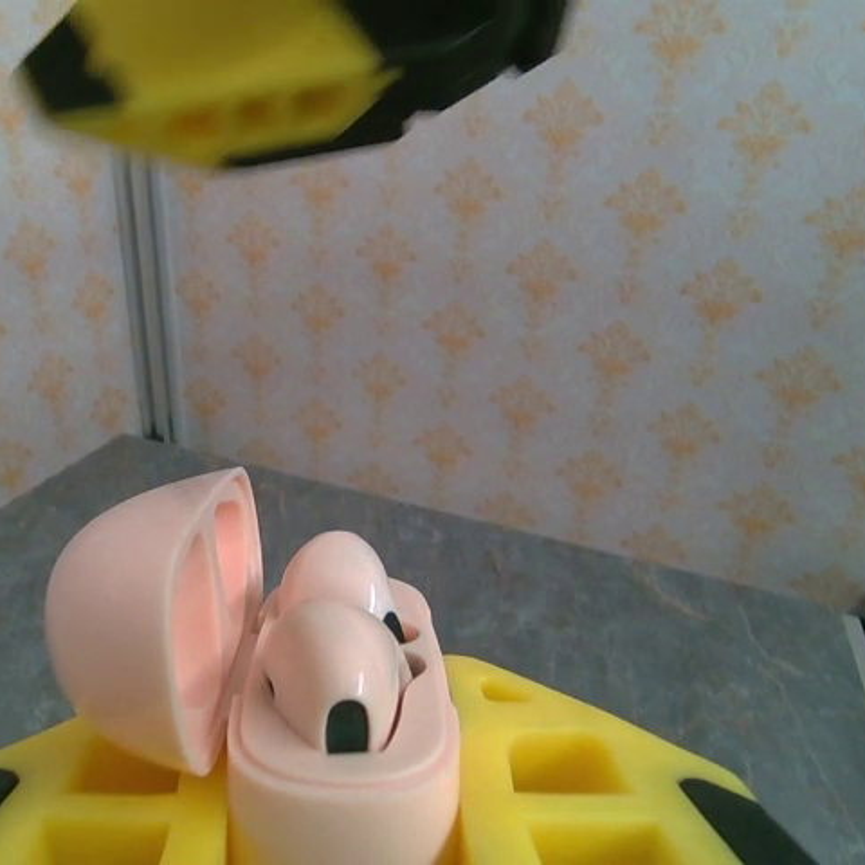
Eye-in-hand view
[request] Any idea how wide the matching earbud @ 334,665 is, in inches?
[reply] It's about 0.5 in across.
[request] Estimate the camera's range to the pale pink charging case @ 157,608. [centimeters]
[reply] It's about 5.8 cm away.
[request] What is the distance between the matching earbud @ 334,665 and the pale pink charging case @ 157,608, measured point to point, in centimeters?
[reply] They're about 1.5 cm apart.
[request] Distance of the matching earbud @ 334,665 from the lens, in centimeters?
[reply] Looks like 5.7 cm.
